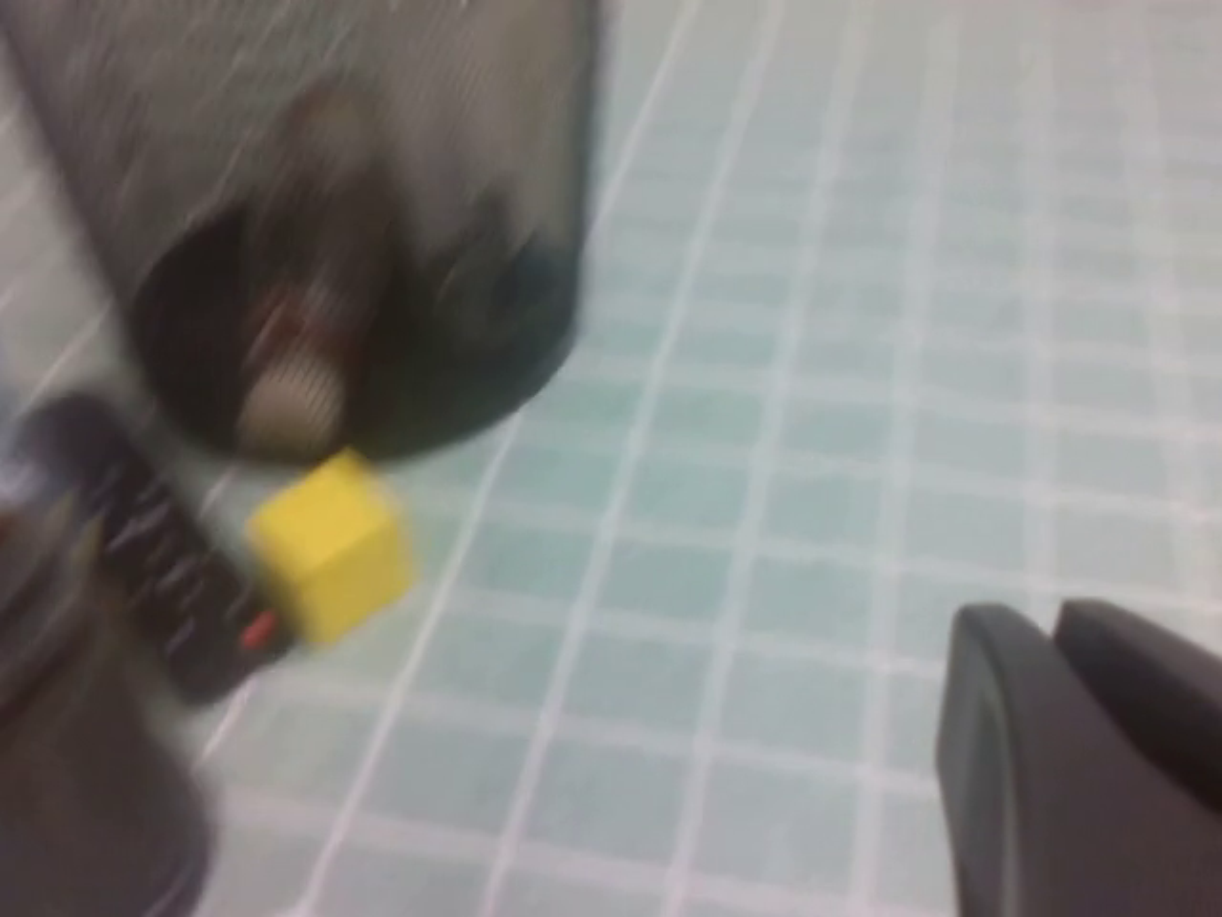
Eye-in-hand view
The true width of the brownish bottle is 0.044 m.
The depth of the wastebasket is 0.355 m.
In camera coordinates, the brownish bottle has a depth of 0.385 m.
